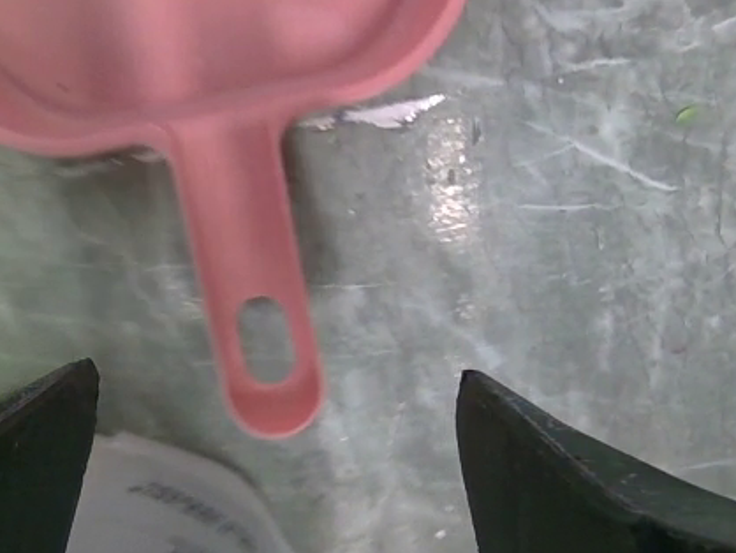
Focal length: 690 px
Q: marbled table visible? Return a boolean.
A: true
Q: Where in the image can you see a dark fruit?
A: no dark fruit in this image
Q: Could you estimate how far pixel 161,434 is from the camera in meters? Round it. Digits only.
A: 0.22
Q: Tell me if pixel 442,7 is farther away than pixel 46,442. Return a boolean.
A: true
